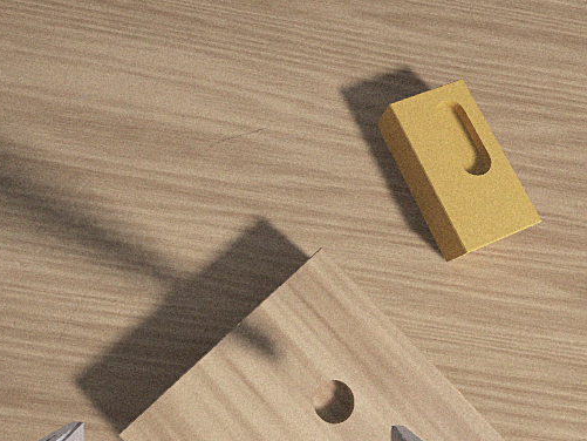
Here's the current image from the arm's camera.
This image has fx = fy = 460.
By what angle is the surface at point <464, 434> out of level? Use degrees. 0
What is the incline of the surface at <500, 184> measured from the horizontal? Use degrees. 0
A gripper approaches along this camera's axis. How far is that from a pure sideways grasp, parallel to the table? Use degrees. 71
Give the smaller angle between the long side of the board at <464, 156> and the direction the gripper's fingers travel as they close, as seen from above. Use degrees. 67
